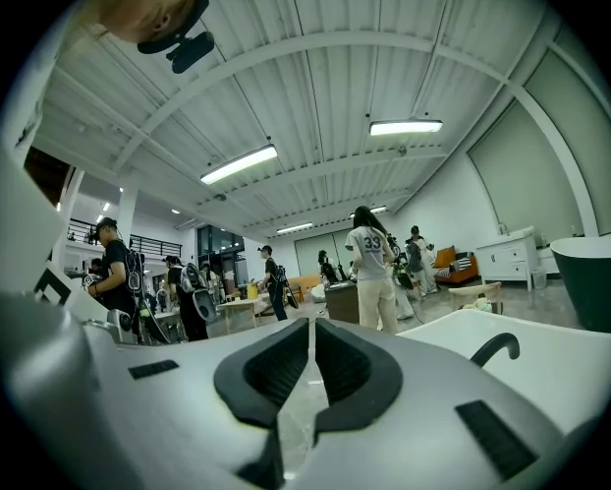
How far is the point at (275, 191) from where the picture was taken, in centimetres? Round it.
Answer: I'd estimate 323 centimetres.
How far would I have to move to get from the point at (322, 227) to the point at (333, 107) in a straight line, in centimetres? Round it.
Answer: That's roughly 370 centimetres.
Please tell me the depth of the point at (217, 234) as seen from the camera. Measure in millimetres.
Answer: The depth is 4880 millimetres.
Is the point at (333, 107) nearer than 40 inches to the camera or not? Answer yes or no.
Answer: no
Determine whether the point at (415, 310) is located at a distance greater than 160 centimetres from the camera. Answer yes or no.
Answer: yes
